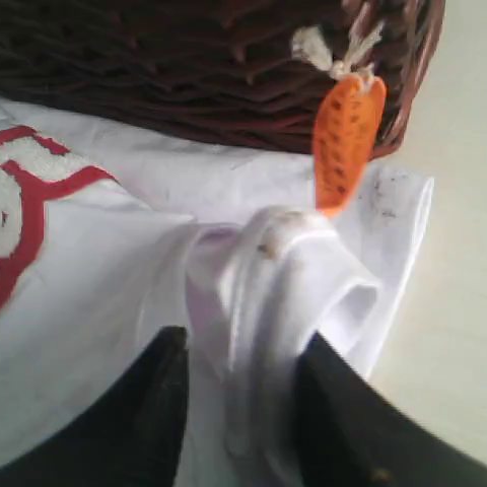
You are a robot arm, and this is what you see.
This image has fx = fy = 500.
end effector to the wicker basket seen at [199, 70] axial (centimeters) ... 10.9
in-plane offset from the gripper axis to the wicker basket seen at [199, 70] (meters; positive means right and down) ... (-0.014, -0.061)
